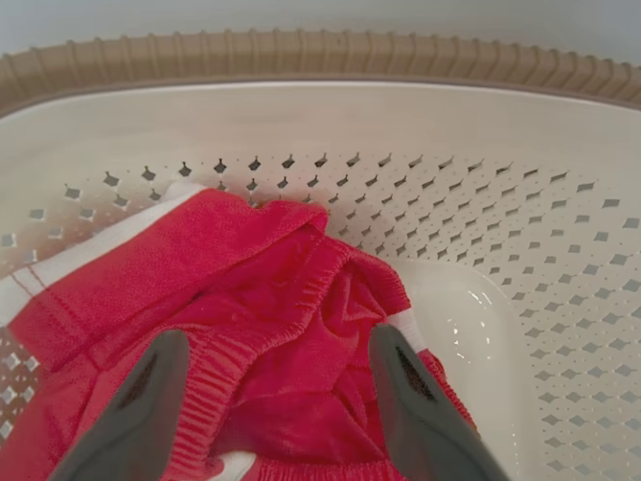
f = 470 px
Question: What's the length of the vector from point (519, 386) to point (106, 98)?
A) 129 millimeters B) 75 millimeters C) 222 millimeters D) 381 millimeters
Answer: C) 222 millimeters

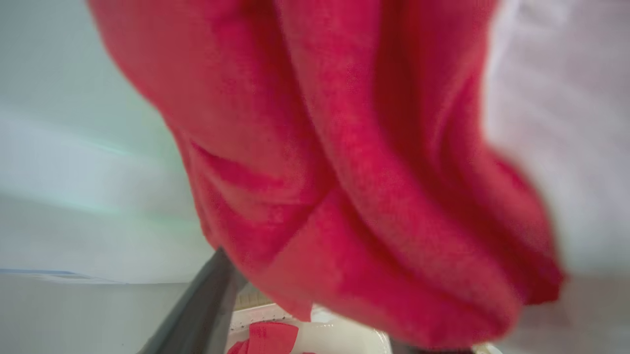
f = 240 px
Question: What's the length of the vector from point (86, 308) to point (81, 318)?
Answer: 12 millimeters

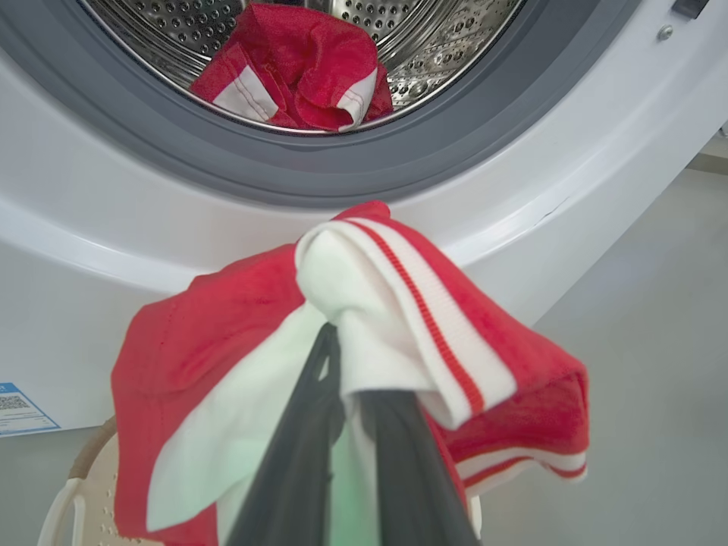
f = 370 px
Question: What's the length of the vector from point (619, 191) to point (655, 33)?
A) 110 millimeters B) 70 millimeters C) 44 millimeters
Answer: A) 110 millimeters

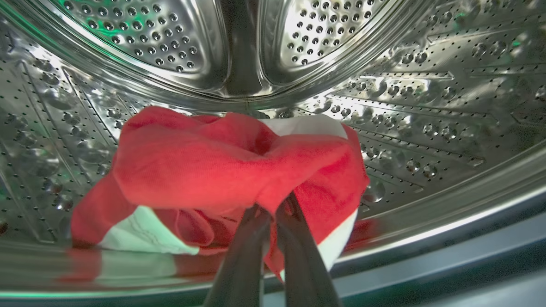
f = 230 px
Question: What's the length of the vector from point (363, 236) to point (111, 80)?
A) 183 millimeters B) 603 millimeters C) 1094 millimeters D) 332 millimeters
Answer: D) 332 millimeters

